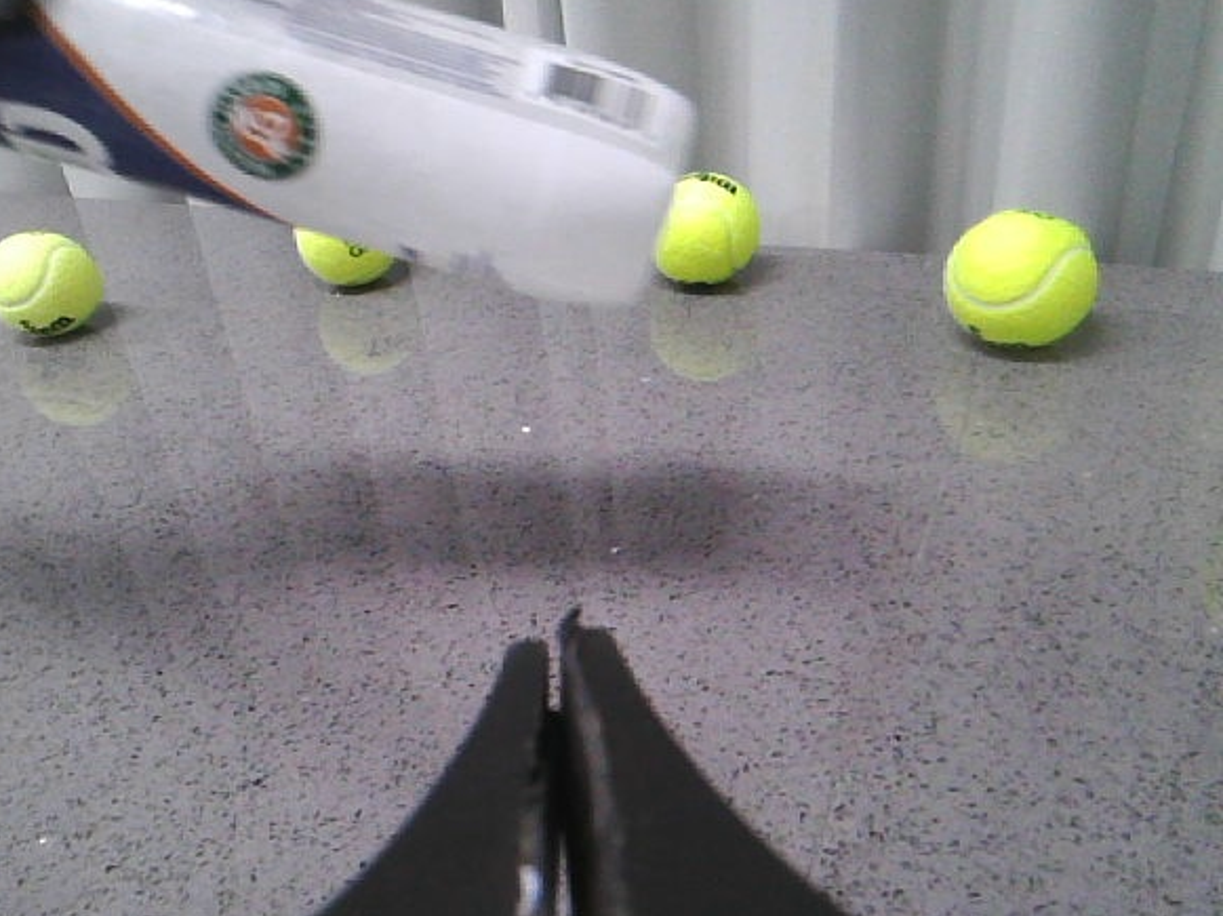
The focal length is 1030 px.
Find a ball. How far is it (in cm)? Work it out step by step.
Location: (1024, 264)
Edge pixels: (1021, 211), (1021, 346)
Apparent size = 346 - 211 = 135 px
True size ≈ 6.4 cm
Depth = focal length × true size / apparent size = 1030 × 6.4 / 135 = 48.8 cm
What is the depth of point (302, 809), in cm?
31.7
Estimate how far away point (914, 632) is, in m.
0.355
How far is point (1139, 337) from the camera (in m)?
0.519
